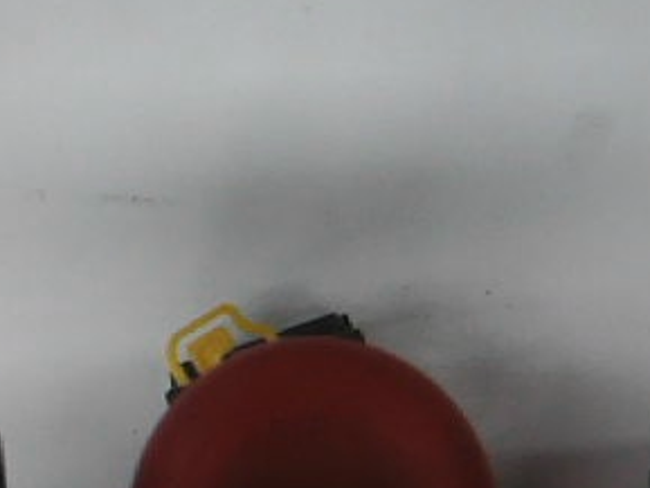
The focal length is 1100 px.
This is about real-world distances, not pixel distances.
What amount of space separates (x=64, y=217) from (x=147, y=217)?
14 mm

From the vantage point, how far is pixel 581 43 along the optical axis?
7.75 inches

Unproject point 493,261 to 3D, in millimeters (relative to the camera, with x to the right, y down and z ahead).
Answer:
(30, 3, 193)

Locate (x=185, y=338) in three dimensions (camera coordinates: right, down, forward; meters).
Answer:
(-0.024, 0.016, 0.188)

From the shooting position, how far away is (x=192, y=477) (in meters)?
0.12

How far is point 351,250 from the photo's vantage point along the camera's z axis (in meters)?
0.19

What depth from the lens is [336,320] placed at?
0.619ft

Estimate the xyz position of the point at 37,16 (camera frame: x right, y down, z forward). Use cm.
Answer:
(-5.0, -3.9, 19.1)

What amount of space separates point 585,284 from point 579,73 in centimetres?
3.8

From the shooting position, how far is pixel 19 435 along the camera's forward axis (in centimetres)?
18.5

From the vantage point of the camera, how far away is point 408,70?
19.5cm

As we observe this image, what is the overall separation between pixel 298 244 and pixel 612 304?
0.184ft

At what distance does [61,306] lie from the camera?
7.37 inches

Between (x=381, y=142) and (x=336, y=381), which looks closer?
(x=336, y=381)

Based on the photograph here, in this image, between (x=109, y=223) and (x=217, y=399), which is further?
(x=109, y=223)

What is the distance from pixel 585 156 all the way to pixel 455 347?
41 mm

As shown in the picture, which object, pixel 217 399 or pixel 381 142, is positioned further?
pixel 381 142

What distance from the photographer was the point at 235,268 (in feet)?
0.62

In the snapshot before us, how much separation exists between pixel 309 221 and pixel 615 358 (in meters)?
0.06

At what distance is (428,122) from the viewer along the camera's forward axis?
0.19 meters

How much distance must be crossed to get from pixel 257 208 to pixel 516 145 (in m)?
0.05
